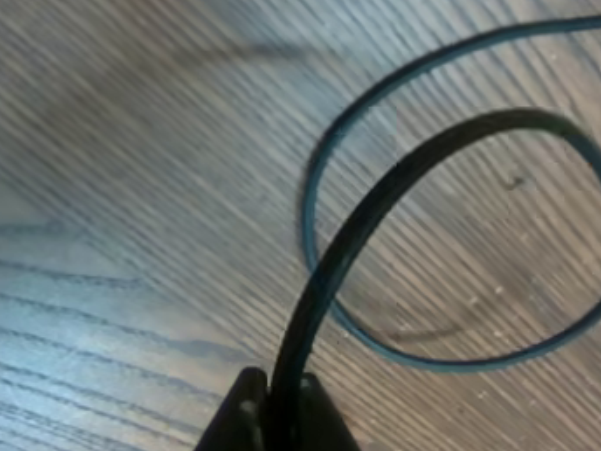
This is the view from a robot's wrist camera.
the point at (4, 203)-the point at (399, 233) closer to camera:
The point at (4, 203).
camera range to the point at (518, 124):
7.8 inches.
the point at (336, 193) distance from viewpoint:
7.7 inches.
range the point at (4, 203) to the point at (336, 193):
4.2 inches.
the point at (428, 247) depth from viewpoint:
8.2 inches.
